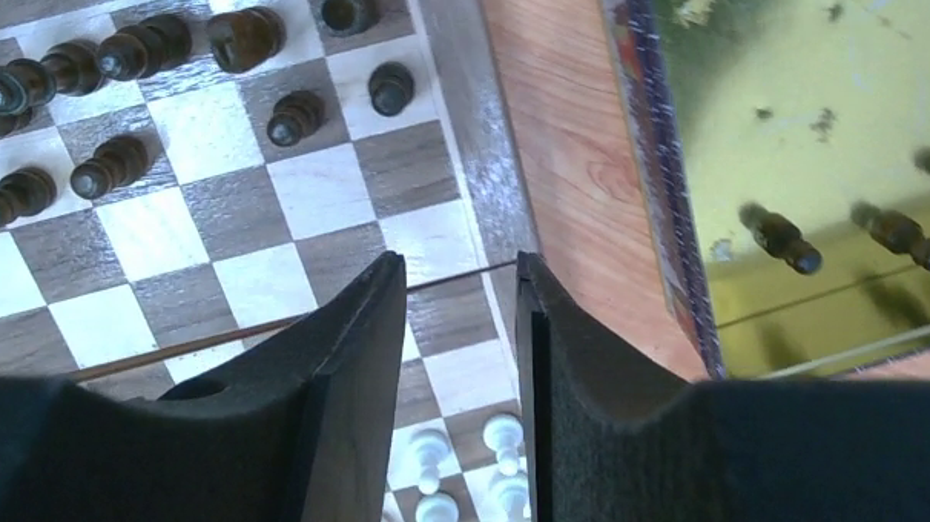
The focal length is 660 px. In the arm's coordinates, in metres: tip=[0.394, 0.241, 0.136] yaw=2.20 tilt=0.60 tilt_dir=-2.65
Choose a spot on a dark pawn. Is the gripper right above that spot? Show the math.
Dark pawn: at (115, 168)
Where the gripper would land: (447, 169)
Gap right in the picture ≈ -0.105 m
Gap up in the picture ≈ 0.007 m
Picture right, in the arm's axes = (cos(yaw), sin(yaw)) = (cos(2.20), sin(2.20)) = (-0.589, 0.808)
Picture up, in the arm's axes = (-sin(yaw), cos(yaw)) = (-0.808, -0.589)
Move = gap right × picture right + gap up × picture up = -0.105 × (-0.589, 0.808) + 0.007 × (-0.808, -0.589) = (0.056, -0.089) m
Target = tip + move = (0.394, 0.241) + (0.056, -0.089) = (0.450, 0.152) m
Distance to move = √(0.056² + (-0.089)²) = 0.105 m
Lined up (within 0.02 m)? 0.105 ≥ 0.02, so no
